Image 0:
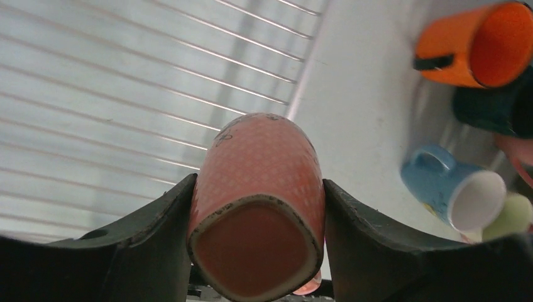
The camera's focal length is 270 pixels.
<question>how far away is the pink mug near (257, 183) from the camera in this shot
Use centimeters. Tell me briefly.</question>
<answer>Maybe 9.2 centimeters.</answer>
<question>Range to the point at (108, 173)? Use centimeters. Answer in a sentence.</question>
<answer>The point at (108, 173) sits about 31.5 centimeters away.</answer>
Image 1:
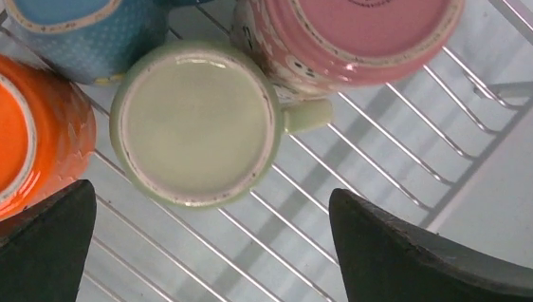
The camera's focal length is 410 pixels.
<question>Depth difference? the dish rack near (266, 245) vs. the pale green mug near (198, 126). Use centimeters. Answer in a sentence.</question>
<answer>I'd say 15.0 centimeters.</answer>
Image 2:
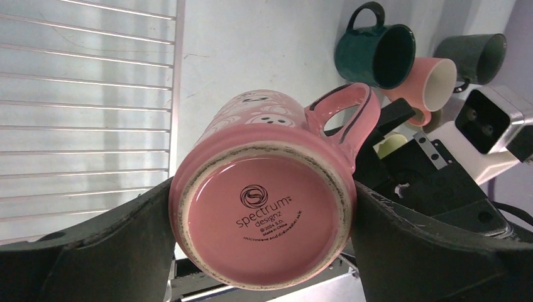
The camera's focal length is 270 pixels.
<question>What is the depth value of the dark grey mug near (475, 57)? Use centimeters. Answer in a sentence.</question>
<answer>I'd say 47.6 centimeters.</answer>
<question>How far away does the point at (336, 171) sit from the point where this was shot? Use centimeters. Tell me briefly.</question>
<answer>10.9 centimeters, roughly.</answer>
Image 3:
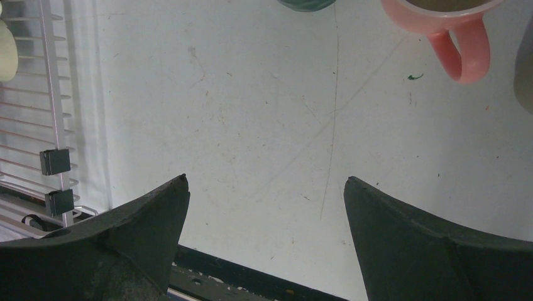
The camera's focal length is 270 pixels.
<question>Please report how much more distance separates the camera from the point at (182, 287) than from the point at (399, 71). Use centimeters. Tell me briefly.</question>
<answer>Roughly 16.2 centimeters farther from the camera.</answer>
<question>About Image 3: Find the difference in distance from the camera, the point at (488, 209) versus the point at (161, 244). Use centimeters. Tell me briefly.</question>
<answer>Estimated 13.1 centimeters.</answer>
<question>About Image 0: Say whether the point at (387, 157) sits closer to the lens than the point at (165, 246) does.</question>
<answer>No.</answer>
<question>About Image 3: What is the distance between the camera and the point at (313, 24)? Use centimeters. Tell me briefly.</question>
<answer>About 26.3 centimeters.</answer>
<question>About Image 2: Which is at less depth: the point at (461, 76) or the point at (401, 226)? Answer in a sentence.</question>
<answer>The nearer one is the point at (401, 226).</answer>
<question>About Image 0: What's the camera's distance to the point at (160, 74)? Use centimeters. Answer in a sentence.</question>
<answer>It's about 29.7 centimeters away.</answer>
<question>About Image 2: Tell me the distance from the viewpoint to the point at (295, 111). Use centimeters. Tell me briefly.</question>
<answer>Looks like 13.9 centimeters.</answer>
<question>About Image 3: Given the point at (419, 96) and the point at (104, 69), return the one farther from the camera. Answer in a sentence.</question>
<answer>The point at (104, 69) is farther.</answer>
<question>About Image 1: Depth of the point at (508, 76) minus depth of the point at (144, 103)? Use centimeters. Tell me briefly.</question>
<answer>Around 18.7 centimeters, I think.</answer>
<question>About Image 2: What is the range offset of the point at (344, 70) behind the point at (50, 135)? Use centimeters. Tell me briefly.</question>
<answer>13.1 centimeters more distance.</answer>
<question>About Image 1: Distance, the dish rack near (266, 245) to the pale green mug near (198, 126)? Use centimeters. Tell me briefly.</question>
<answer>Roughly 17.6 centimeters in a straight line.</answer>
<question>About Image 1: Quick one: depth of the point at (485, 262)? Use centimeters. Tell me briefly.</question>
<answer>Approximately 9.0 centimeters.</answer>
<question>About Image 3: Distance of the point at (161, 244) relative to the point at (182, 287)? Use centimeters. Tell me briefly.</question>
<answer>Approximately 35.3 centimeters.</answer>
